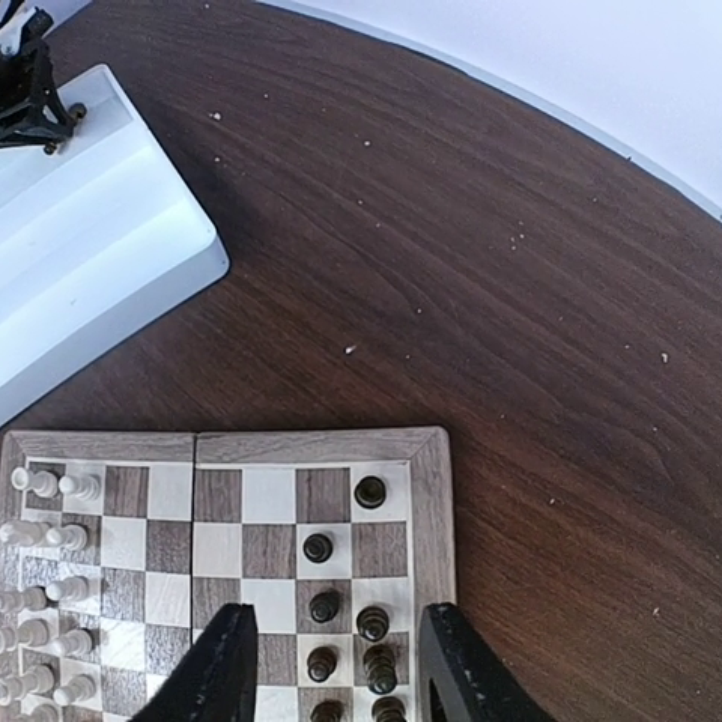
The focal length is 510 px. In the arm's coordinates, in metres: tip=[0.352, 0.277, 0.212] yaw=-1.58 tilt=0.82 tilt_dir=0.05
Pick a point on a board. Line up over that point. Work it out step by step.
Board: at (199, 522)
Spot straight below the gripper: (359, 588)
Offset right in the image ≈ -0.088 m
Offset up in the image ≈ 0.036 m
Image right, in the arm's axes = (cos(yaw), sin(yaw)) = (cos(-1.58), sin(-1.58)) = (-0.009, -1.000)
Image up, in the arm's axes = (-sin(yaw), cos(yaw)) = (1.000, -0.009)
Move = offset right * image right + offset up * image up = -0.088 * (-0.009, -1.000) + 0.036 * (1.000, -0.009) = (0.037, 0.088) m
Target = tip + move = (0.352, 0.277) + (0.037, 0.088) = (0.389, 0.365) m
Length of the move = sqrt(0.037^2 + 0.088^2) = 0.095 m
Lined up to begin with (within 0.02 m)? 0.095 >= 0.02, so no
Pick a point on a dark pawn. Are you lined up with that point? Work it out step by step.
Dark pawn: at (373, 620)
Spot straight below the gripper: (359, 588)
Offset right in the image ≈ 0.007 m
Offset up in the image ≈ -0.017 m
Image right, in the arm's axes = (cos(yaw), sin(yaw)) = (cos(-1.58), sin(-1.58)) = (-0.009, -1.000)
Image up, in the arm's axes = (-sin(yaw), cos(yaw)) = (1.000, -0.009)
Move = offset right * image right + offset up * image up = 0.007 * (-0.009, -1.000) + (-0.017) * (1.000, -0.009) = (-0.017, -0.007) m
Target = tip + move = (0.352, 0.277) + (-0.017, -0.007) = (0.335, 0.270) m
Length of the move = sqrt((-0.017)^2 + (-0.007)^2) = 0.018 m
Lined up (within 0.02 m)? 0.018 < 0.02, so yes
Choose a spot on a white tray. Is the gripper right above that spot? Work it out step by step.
White tray: at (32, 259)
Spot straight below the gripper: (359, 588)
Offset right in the image ≈ -0.260 m
Offset up in the image ≈ 0.238 m
Image right, in the arm's axes = (cos(yaw), sin(yaw)) = (cos(-1.58), sin(-1.58)) = (-0.009, -1.000)
Image up, in the arm's axes = (-sin(yaw), cos(yaw)) = (1.000, -0.009)
Move = offset right * image right + offset up * image up = -0.260 * (-0.009, -1.000) + 0.238 * (1.000, -0.009) = (0.240, 0.258) m
Target = tip + move = (0.352, 0.277) + (0.240, 0.258) = (0.592, 0.535) m
Length of the move = sqrt(0.240^2 + 0.258^2) = 0.352 m
Lined up (within 0.02 m)? 0.352 >= 0.02, so no
